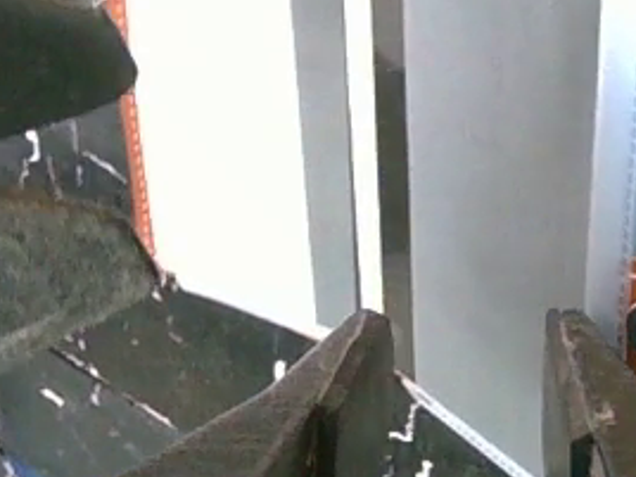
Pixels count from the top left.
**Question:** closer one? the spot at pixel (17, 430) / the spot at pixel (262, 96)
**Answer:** The spot at pixel (262, 96)

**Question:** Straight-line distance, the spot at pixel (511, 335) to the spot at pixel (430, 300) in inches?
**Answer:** 0.8 in

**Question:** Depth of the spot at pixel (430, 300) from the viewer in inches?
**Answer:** 7.5 in

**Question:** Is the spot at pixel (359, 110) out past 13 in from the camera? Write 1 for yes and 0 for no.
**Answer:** 0

